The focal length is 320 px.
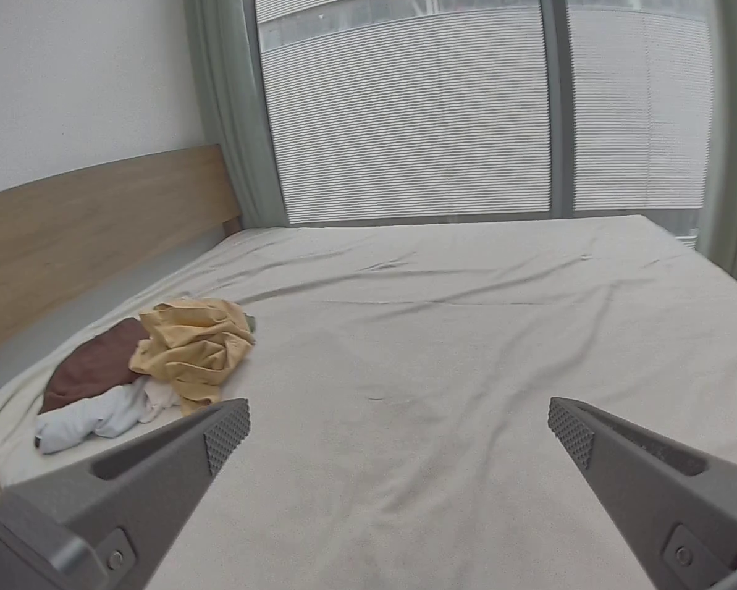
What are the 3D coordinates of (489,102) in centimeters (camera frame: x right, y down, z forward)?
(51.7, -81.7, 115.3)

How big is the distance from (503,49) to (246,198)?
1.408 m

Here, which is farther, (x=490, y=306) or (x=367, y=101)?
(x=367, y=101)

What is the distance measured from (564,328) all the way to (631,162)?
102.4cm

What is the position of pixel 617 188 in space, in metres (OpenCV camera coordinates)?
(1.064, -0.424, 1.075)

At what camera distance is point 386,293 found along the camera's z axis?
0.843 metres

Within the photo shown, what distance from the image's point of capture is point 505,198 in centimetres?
132.9

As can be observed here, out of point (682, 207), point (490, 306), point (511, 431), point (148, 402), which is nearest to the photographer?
point (511, 431)

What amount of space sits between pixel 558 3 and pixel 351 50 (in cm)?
91.9

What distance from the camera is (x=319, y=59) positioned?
4.078ft

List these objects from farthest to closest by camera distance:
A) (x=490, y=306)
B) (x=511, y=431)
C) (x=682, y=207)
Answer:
1. (x=682, y=207)
2. (x=490, y=306)
3. (x=511, y=431)

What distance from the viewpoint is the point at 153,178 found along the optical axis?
112.4 centimetres

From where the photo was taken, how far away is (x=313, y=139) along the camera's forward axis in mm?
1436

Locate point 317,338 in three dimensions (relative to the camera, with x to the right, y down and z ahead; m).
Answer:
(-0.112, 0.098, 0.711)

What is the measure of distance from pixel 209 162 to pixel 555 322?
5.180 ft

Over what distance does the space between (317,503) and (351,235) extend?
1081mm

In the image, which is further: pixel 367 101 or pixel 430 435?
pixel 367 101

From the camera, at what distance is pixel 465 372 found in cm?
54.6

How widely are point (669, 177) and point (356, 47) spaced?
60.17 inches

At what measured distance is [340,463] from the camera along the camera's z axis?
1.435ft

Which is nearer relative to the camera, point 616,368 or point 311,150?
point 616,368

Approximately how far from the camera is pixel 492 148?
124.4 cm

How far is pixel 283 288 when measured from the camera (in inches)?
36.78
